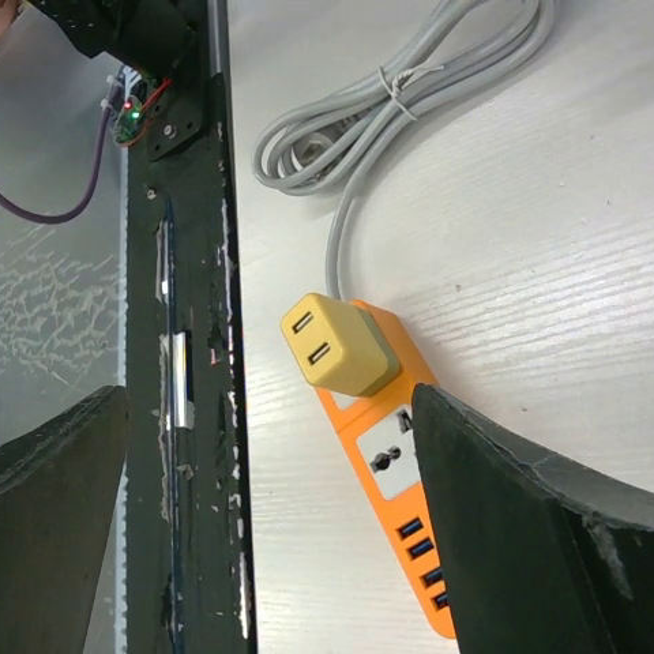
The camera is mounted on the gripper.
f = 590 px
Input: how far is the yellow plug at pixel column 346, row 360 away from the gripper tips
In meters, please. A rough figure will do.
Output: Estimated at 0.10 meters.
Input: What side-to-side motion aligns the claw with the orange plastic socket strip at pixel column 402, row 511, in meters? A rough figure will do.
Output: 0.06 meters to the right, roughly.
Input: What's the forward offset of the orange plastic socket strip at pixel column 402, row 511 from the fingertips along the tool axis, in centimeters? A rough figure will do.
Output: Around 2 centimeters to go.
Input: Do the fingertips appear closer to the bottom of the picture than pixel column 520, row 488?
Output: No.
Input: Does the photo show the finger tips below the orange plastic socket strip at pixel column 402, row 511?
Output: No.
